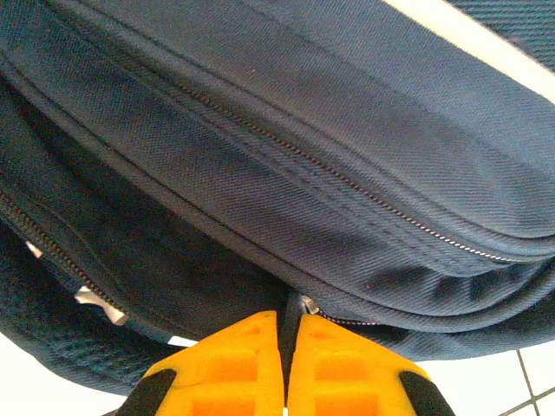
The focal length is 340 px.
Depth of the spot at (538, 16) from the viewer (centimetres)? 10.8 centimetres
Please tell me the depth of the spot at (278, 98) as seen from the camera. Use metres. 0.088 metres
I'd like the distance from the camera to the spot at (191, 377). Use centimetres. 6.2 centimetres
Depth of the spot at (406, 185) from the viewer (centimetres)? 9.1 centimetres
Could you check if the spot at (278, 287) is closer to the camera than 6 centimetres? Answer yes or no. no
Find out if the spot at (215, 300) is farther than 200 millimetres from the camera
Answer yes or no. no
